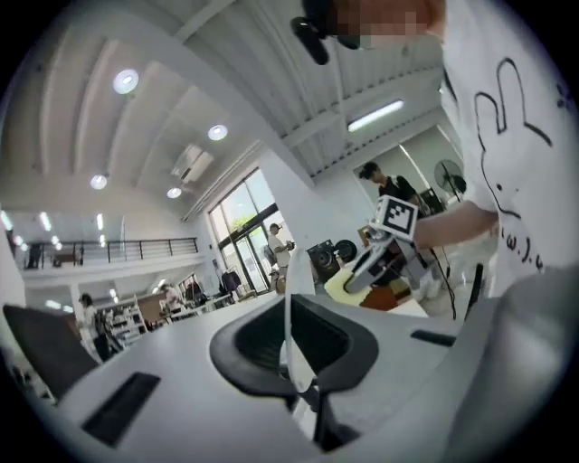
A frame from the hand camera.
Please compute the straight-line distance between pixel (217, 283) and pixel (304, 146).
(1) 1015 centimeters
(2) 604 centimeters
2
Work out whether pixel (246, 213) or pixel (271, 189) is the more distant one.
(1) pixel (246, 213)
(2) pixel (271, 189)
1
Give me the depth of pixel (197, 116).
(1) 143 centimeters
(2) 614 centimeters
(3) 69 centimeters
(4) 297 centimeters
4
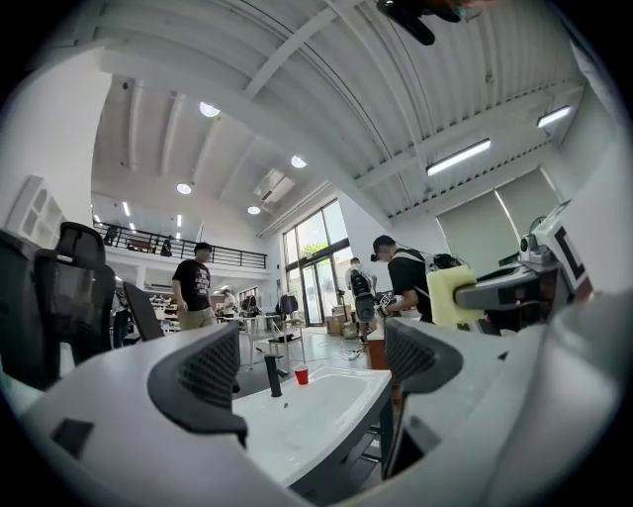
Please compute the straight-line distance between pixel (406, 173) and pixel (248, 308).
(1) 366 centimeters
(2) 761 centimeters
1
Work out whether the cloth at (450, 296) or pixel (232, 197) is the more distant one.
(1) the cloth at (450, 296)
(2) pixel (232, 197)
2
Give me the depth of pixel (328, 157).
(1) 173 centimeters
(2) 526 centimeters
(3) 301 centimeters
1
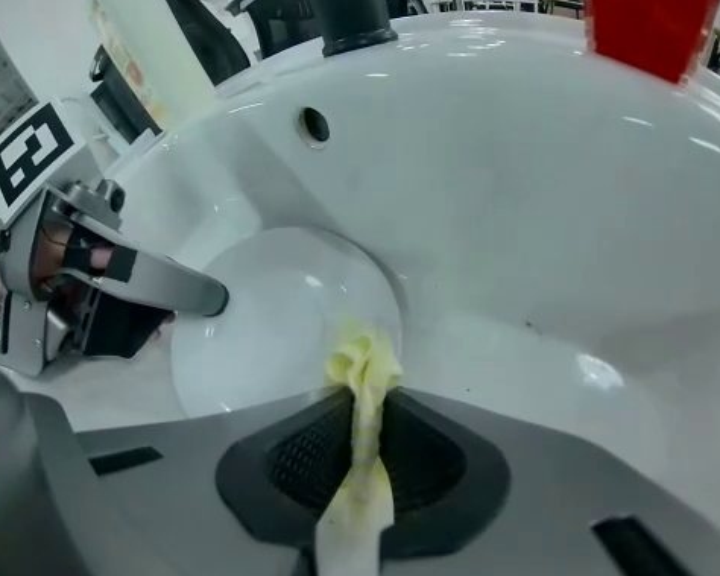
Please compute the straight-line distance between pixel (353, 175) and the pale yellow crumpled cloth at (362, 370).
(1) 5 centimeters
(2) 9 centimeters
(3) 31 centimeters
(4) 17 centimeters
2
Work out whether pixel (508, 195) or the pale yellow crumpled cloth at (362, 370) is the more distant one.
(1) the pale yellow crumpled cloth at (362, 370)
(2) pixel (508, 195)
1
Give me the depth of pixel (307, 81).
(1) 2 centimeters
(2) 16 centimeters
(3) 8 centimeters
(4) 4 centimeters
3
